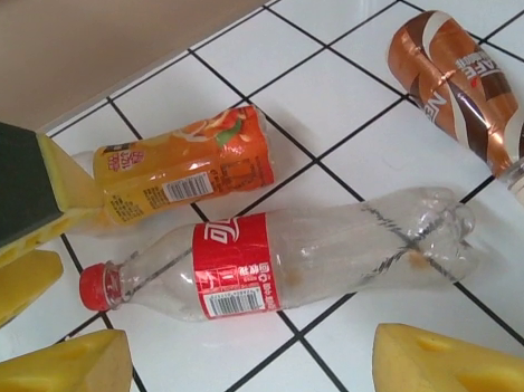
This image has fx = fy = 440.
distance the brown bottle located at <449, 76> and the red label located at <231, 249>
a: 0.529 meters
b: 0.125 meters
c: 0.202 meters
d: 0.326 meters
Answer: c
Give me the width of the red label located at <231, 249>, please.
a: 0.018 meters
b: 0.028 meters
c: 0.045 meters
Answer: c
What depth would a depth sensor at the camera report for the red label located at <231, 249>?
a: 0.257 meters
b: 0.161 meters
Answer: a
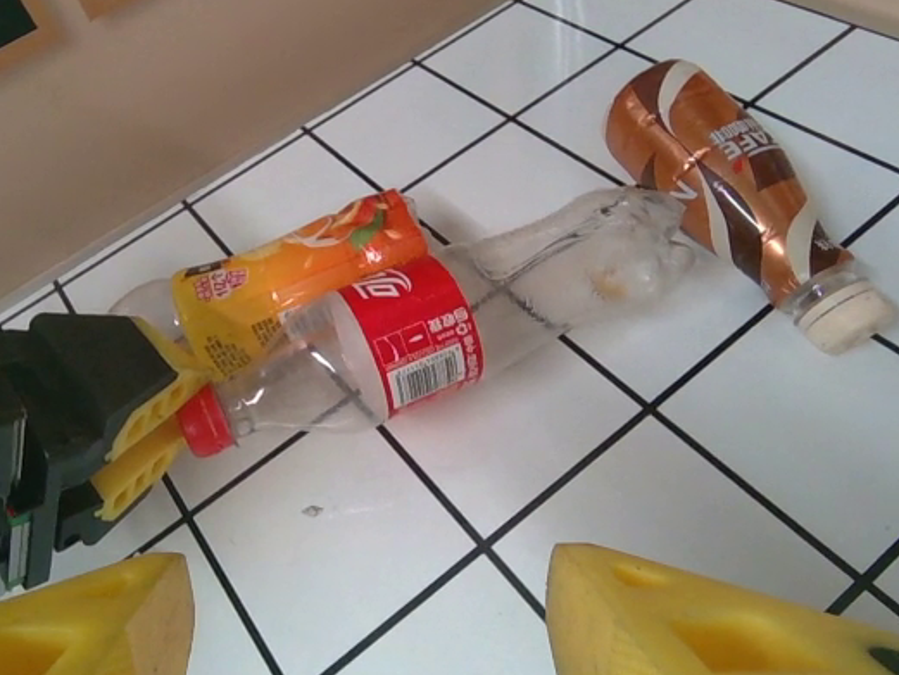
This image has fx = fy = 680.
distance the red label located at <411, 309> and the brown bottle located at <684, 137>
a: 0.038 meters
b: 0.081 meters
c: 0.362 meters
d: 0.171 meters
Answer: d
What depth would a depth sensor at the camera report for the red label located at <411, 309>?
a: 0.586 meters
b: 1.239 meters
c: 0.277 meters
Answer: c
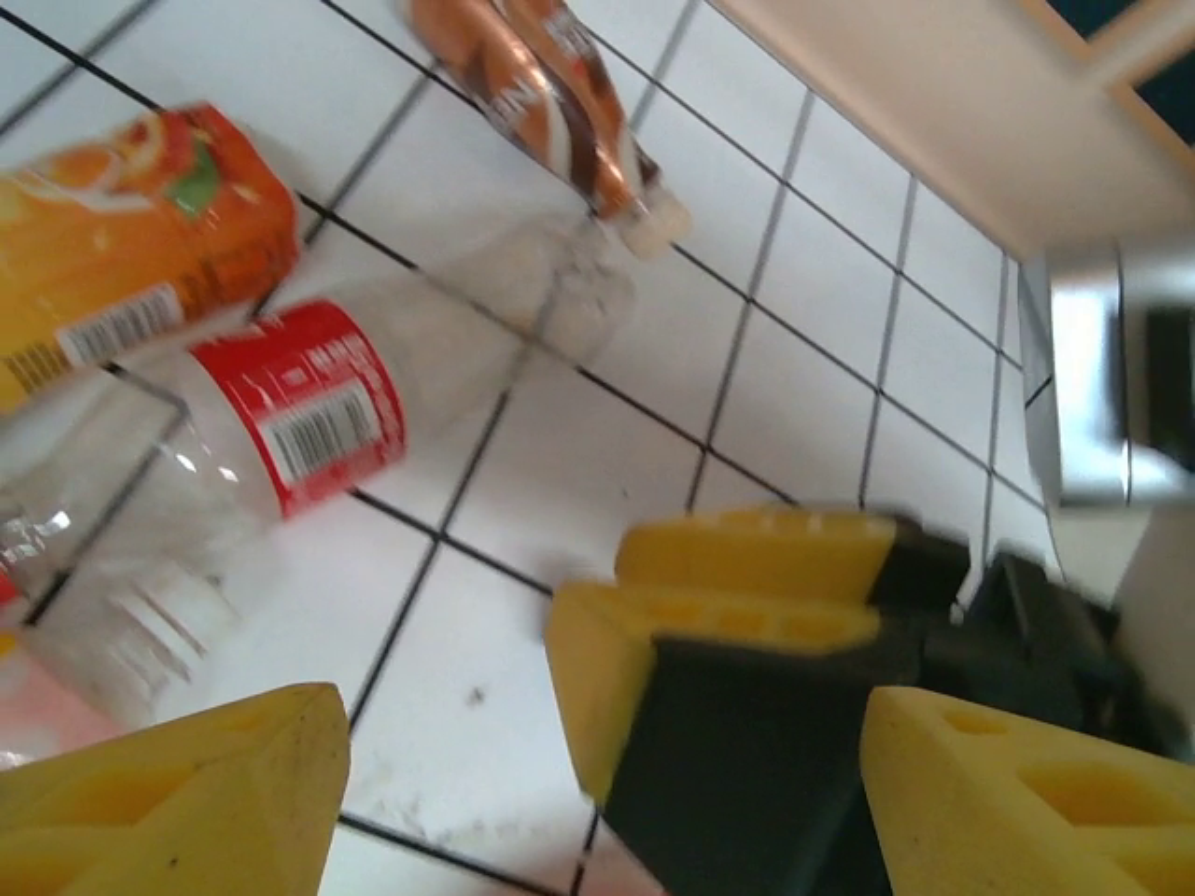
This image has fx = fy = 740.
What depth would a depth sensor at the camera report for the red label located at <305, 381>?
a: 0.416 meters
b: 0.111 meters
c: 0.057 meters
d: 0.214 meters
Answer: d
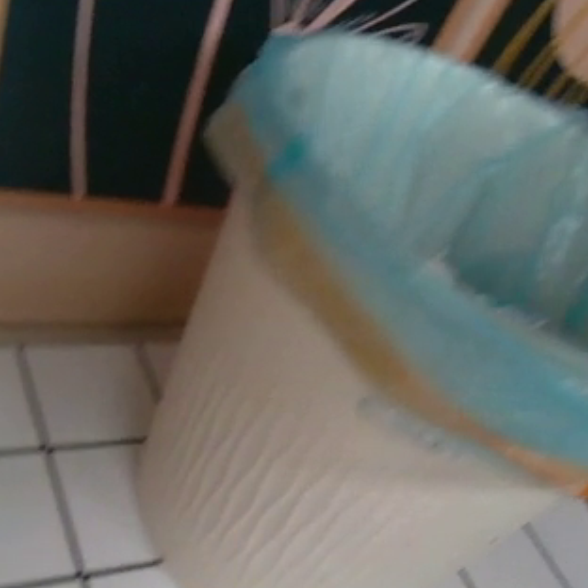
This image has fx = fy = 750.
What depth would a depth sensor at the camera report for the bin located at <453, 289>?
a: 0.178 meters
b: 0.267 meters
Answer: b
